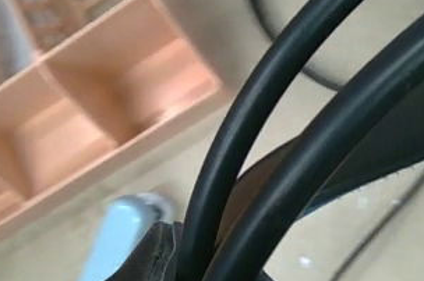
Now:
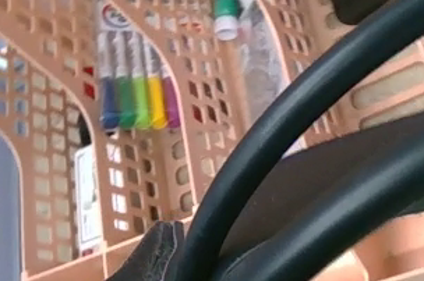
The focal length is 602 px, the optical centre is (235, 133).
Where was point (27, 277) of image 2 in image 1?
out of view
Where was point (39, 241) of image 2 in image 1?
out of view
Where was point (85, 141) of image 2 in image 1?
out of view
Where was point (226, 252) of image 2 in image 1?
on the gripper
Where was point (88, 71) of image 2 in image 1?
out of view
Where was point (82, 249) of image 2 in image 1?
out of view
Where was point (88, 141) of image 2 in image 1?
out of view
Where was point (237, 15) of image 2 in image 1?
out of view
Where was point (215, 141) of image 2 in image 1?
out of view
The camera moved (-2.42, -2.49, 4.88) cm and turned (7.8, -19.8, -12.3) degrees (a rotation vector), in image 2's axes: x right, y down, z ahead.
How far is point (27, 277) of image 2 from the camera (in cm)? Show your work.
In image 1: out of view, so can't triangulate
Depth by eye ≈ 44.1 cm
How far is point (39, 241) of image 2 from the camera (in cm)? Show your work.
In image 1: out of view, so can't triangulate
Depth by eye ≈ 46.6 cm
